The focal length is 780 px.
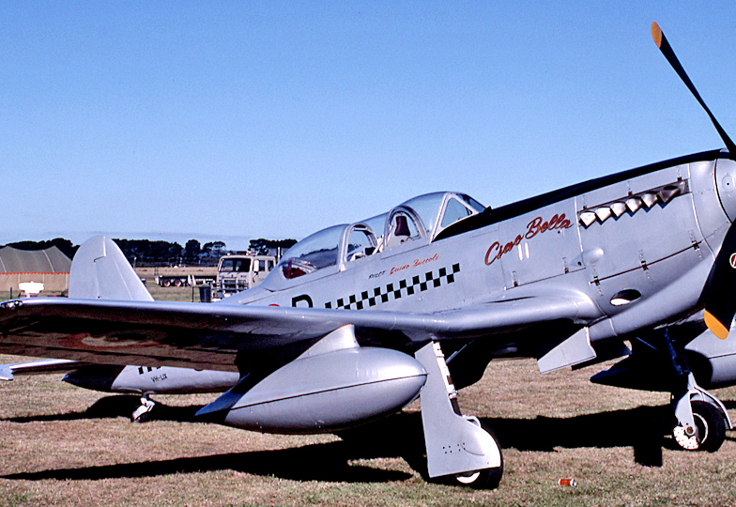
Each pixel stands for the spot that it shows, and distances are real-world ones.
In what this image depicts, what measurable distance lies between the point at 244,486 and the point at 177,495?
630 mm

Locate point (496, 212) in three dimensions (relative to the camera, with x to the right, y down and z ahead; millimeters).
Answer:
(1347, -428, 8205)

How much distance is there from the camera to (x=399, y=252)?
8568 mm

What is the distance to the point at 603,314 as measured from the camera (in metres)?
7.55

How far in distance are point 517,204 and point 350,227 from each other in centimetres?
198

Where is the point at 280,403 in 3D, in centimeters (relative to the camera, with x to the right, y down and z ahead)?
(-76, 131, 681)

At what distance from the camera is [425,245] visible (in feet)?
27.6

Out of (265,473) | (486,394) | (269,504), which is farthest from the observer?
(486,394)

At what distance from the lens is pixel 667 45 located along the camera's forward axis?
300 inches

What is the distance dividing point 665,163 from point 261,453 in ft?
17.4

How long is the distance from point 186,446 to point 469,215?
4243mm

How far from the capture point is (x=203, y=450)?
8.97 metres

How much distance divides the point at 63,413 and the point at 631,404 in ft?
28.2

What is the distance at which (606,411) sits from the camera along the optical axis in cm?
1147

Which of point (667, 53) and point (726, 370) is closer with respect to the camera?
point (667, 53)

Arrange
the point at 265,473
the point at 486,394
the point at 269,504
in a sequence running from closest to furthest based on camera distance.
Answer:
the point at 269,504
the point at 265,473
the point at 486,394

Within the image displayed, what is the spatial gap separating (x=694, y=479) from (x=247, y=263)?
3987 centimetres

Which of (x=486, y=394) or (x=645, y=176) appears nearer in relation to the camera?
(x=645, y=176)

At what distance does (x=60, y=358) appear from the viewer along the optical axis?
6901mm

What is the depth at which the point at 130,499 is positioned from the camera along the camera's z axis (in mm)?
6721

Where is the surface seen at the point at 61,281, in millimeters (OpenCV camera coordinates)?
(-29537, 2701, 76453)

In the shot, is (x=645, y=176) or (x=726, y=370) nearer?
(x=645, y=176)

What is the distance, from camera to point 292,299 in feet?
30.6
